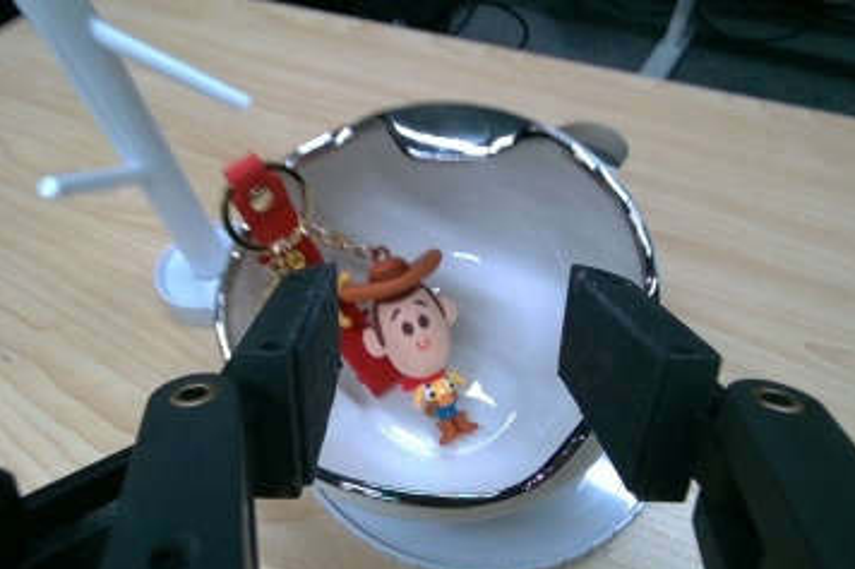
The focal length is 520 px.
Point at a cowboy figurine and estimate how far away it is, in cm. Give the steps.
Pixel: (409, 337)
Edges: (387, 261), (429, 414)
Apparent span = sqrt((429 - 387)**2 + (414 - 261)**2) = 159 px
Real span ~ 5.8 cm
Distance = focal length * real span / apparent span = 520 * 5.8 / 159 = 19.0 cm
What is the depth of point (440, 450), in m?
0.192
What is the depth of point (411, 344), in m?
0.185
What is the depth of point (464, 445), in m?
0.192
